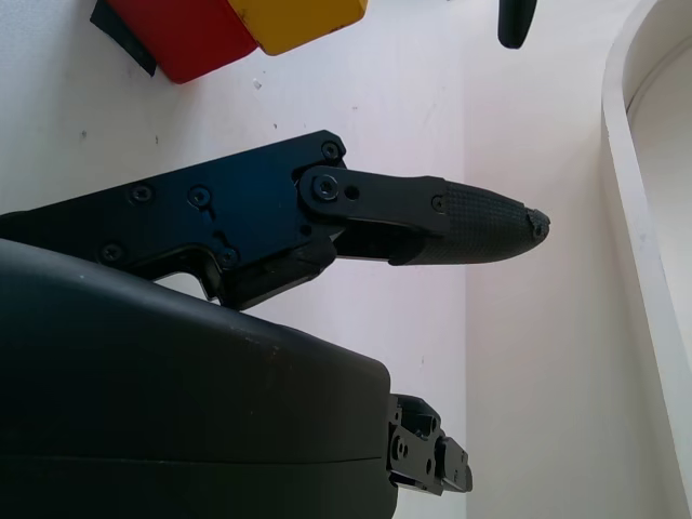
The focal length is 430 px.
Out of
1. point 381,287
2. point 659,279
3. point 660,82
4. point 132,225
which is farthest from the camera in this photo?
point 660,82

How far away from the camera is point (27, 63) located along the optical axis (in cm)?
13.2

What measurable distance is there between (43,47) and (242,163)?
0.345 ft

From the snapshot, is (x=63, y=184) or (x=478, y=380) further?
(x=478, y=380)

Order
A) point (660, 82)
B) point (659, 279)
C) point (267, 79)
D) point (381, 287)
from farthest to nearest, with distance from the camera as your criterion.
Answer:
point (660, 82)
point (659, 279)
point (381, 287)
point (267, 79)

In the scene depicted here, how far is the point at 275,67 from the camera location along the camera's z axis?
246mm

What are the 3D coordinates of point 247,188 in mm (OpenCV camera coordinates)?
(-22, -15, 85)

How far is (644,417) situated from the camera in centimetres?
53.0

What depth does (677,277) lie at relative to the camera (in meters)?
0.574

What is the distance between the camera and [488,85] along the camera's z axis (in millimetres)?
758

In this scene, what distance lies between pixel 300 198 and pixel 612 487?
61.7cm

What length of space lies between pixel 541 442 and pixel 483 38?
0.701 metres

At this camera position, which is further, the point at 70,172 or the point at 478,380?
the point at 478,380

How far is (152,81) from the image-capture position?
0.561 feet

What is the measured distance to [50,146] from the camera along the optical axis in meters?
0.134

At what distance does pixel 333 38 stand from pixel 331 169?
0.893 ft

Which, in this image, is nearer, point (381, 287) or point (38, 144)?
point (38, 144)

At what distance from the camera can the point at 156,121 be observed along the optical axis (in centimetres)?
17.0

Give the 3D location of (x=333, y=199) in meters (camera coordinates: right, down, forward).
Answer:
(-0.004, -0.013, 0.088)

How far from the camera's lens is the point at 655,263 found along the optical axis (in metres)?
0.485

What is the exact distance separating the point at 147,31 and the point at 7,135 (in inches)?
2.63

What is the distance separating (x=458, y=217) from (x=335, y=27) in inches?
3.89

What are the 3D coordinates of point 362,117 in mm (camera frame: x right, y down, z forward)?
(6, -116, 343)
